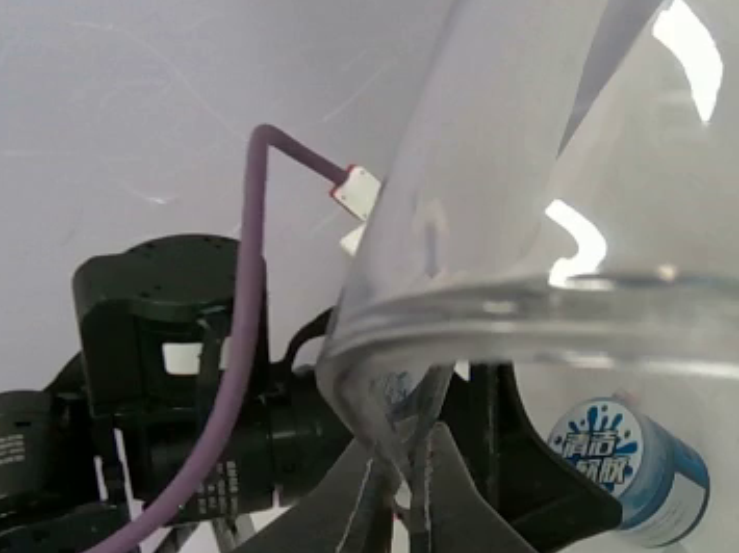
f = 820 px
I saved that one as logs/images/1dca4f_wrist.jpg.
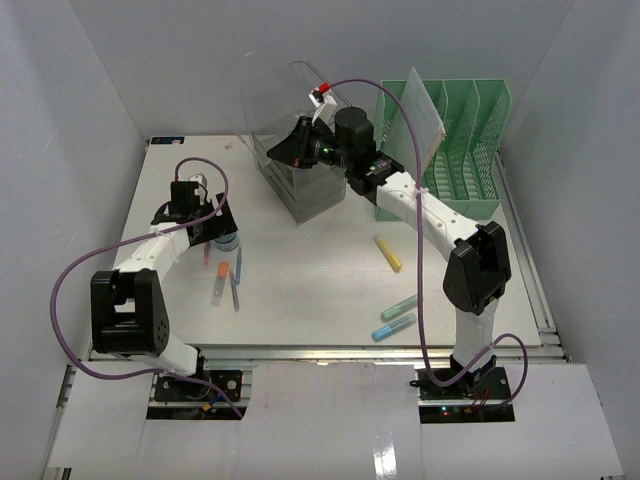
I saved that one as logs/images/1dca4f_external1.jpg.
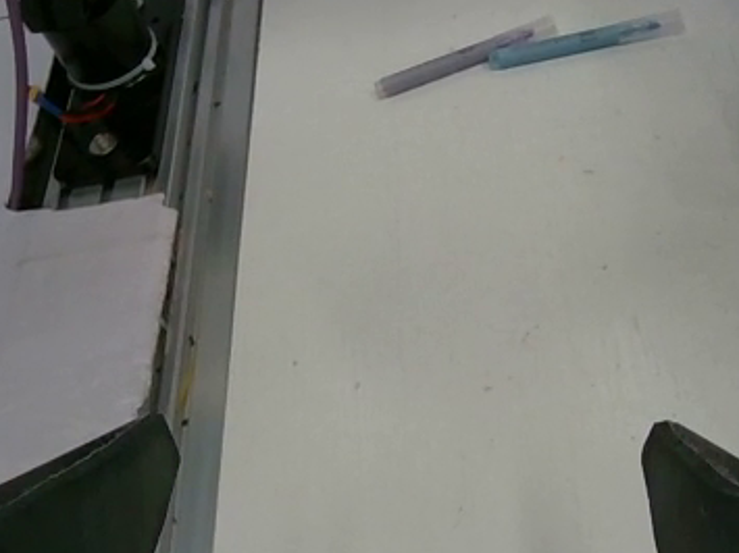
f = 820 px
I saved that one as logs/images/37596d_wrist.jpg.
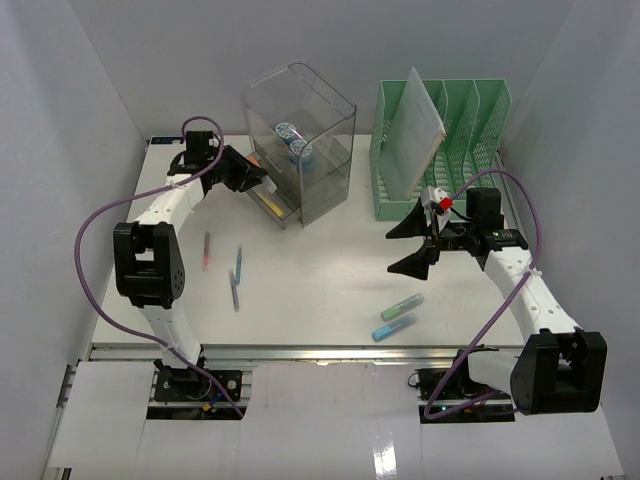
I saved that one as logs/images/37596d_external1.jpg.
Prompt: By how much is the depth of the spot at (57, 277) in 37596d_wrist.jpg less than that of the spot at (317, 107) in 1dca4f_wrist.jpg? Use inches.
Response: 5 in.

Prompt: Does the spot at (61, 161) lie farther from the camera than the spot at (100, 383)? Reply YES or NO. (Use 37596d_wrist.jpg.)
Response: YES.

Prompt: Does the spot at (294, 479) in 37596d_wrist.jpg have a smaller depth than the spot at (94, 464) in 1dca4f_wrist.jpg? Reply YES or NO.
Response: NO.

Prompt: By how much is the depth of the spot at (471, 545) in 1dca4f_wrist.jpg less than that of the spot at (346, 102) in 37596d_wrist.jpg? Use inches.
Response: 18 in.

